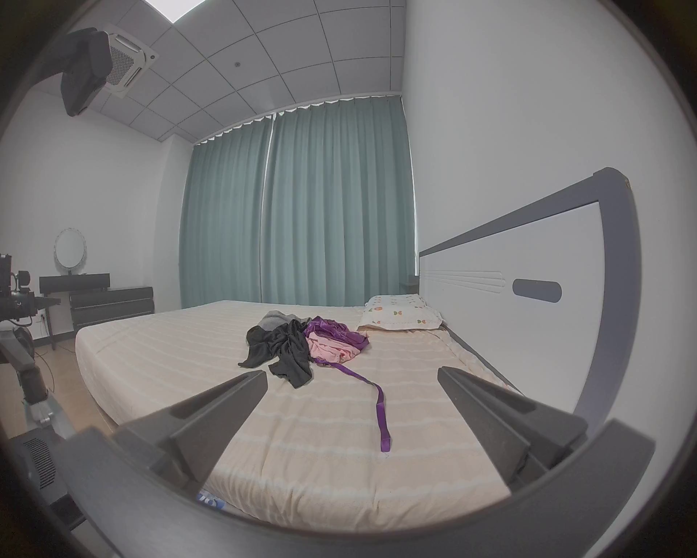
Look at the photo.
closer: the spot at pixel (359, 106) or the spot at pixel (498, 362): the spot at pixel (498, 362)
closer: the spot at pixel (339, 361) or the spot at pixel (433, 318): the spot at pixel (339, 361)
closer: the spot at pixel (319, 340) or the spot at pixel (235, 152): the spot at pixel (319, 340)
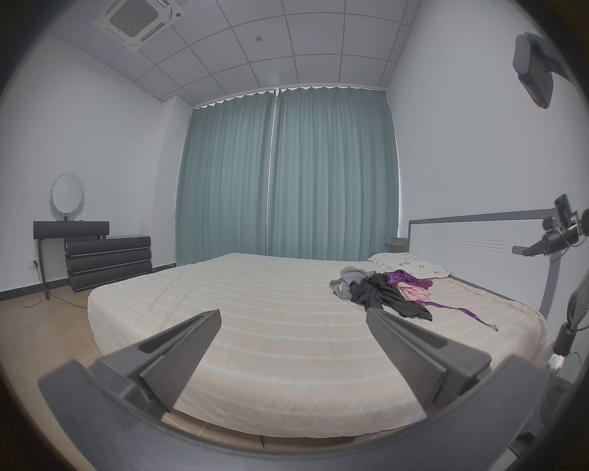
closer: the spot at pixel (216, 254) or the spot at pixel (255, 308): the spot at pixel (255, 308)
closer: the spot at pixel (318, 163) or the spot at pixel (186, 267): the spot at pixel (186, 267)
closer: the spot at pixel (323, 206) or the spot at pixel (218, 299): the spot at pixel (218, 299)
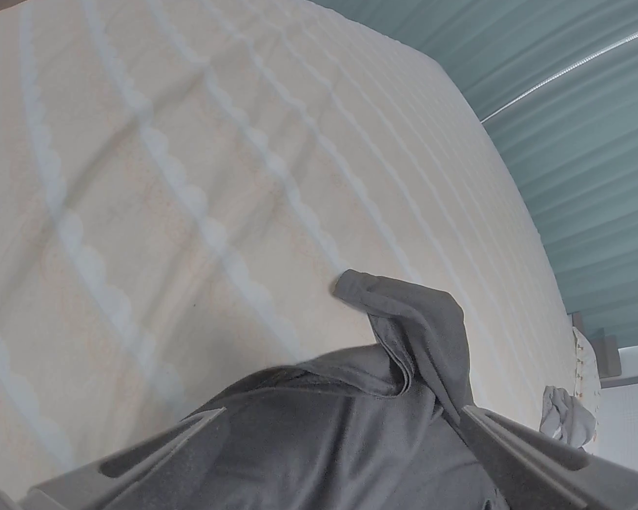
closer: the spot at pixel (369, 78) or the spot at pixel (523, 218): the spot at pixel (369, 78)
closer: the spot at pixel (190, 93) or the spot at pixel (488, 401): the spot at pixel (190, 93)
